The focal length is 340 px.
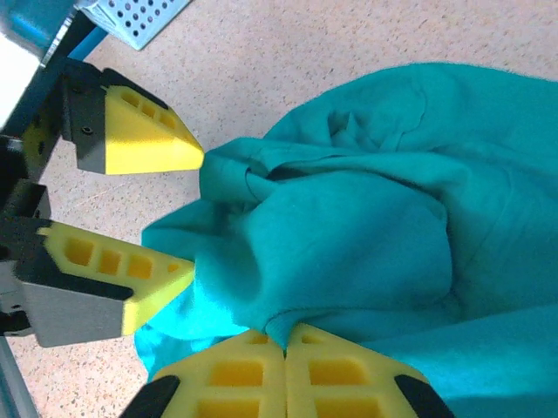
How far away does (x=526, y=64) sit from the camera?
0.285 meters

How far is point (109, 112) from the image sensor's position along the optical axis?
183 mm

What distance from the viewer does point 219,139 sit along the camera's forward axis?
372mm

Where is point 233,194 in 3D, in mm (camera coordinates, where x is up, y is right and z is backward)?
(12, -31, -225)

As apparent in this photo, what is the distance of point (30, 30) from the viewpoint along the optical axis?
0.092 m

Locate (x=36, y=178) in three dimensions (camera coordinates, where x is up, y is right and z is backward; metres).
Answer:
(0.016, -0.111, -0.154)

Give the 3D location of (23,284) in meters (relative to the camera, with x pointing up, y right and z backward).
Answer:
(-0.023, -0.081, -0.107)

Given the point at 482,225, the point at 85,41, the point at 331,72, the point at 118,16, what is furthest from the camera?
the point at 85,41

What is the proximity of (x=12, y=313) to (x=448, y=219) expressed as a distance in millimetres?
218

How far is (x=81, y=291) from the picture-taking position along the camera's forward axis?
0.115 m

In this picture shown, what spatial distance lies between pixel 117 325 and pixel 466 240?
0.182 meters

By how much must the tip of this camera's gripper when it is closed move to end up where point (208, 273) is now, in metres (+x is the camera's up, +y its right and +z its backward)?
(0.008, -0.032, -0.053)

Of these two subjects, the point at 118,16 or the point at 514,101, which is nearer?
the point at 514,101

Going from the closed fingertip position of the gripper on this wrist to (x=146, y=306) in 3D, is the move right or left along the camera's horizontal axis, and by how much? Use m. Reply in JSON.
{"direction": "left", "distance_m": 0.053}

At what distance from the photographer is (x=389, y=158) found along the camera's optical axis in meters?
0.210

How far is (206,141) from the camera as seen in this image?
1.241 ft

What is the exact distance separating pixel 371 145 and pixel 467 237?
0.100 metres

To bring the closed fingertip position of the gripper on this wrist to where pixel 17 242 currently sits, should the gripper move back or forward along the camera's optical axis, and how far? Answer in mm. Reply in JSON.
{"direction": "forward", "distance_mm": 20}

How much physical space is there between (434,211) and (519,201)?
46mm

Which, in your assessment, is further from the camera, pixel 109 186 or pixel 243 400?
pixel 109 186

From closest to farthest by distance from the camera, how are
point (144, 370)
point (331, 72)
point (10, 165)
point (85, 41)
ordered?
point (10, 165) < point (144, 370) < point (331, 72) < point (85, 41)

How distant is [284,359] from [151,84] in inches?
18.83

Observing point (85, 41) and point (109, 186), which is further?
point (85, 41)

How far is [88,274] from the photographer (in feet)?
0.393

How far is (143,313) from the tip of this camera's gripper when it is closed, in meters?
0.068

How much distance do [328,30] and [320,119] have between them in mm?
183

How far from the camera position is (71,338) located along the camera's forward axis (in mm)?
136
